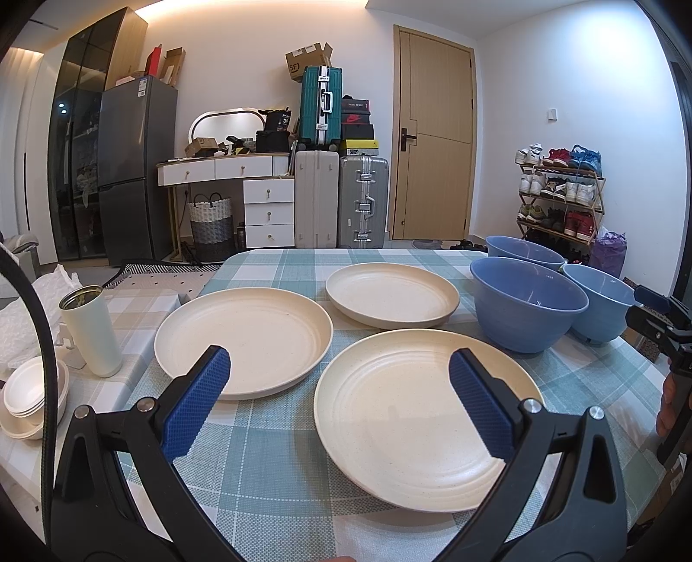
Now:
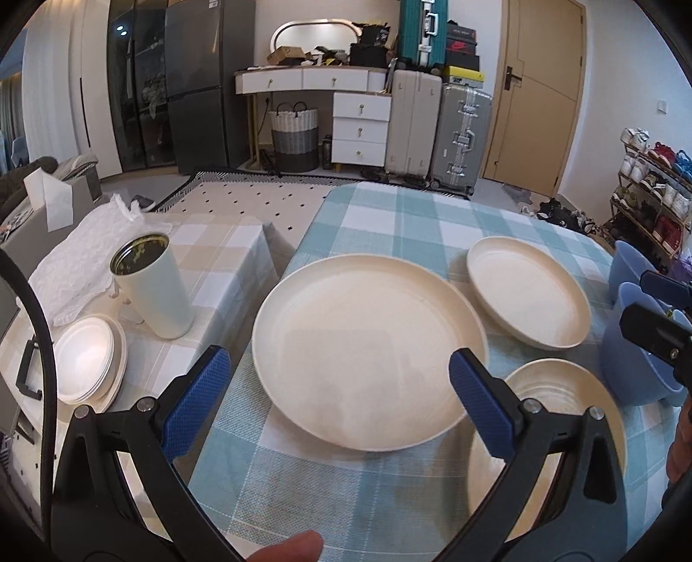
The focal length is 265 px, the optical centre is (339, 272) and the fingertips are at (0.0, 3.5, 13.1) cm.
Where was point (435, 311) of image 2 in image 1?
[298, 319]
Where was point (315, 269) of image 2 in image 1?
[200, 303]
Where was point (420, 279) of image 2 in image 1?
[284, 300]
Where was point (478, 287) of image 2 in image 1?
[337, 300]
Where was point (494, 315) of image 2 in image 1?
[355, 317]
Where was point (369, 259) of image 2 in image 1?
[243, 291]
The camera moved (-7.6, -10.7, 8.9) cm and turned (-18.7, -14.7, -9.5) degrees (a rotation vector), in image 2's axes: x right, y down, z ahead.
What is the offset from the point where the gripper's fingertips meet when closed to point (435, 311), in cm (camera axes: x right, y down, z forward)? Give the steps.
Same point in image 1: (298, 319)
Lens distortion: small
Without the rotation = (298, 319) rotated by (18.7, 14.7, 9.5) degrees = (367, 230)
Disparity in y = 230 - 311 = -81 px
Pixels from centre = 230 - 272 = -42 px
Depth = (focal length * move down - pixels from centre * move ahead) / disparity = (265 * (-10.7) - (-42) * 8.9) / (-81) = (-2835.5 - (-373.8)) / (-81) = -2461.7 / (-81) = 30.4 cm
Right of the camera ≈ 11.7 cm
Down from the camera ≈ 4.8 cm
Offset = (right, down, depth) - fingertips = (11.7, 4.8, 30.4) - (0.0, 3.5, 13.1) = (11.7, 1.3, 17.3) cm
Between the fingers? no
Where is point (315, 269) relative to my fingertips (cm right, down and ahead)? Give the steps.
Same point in image 1: (200, 303)
Lens distortion: significant, but it mostly cancels in the depth
Without the rotation = (200, 303) rotated by (18.7, 14.7, 9.5) degrees = (280, 200)
Disparity in y = 200 - 269 = -69 px
Pixels from centre = 200 - 272 = -72 px
Depth = (focal length * move down - pixels from centre * move ahead) / disparity = (265 * (-10.7) - (-72) * 8.9) / (-69) = (-2835.5 - (-640.8)) / (-69) = -2194.7 / (-69) = 31.8 cm
Right of the camera = (x - centre x) * depth / focal length = (315 - 339) * 31.8 / 265 = -2.9 cm
Down from the camera = (y - centre y) * depth / focal length = (269 - 272) * 31.8 / 265 = -0.4 cm
Offset = (right, down, depth) - fingertips = (-2.9, -0.4, 31.8) - (0.0, 3.5, 13.1) = (-2.9, -3.9, 18.7) cm
Between the fingers? no
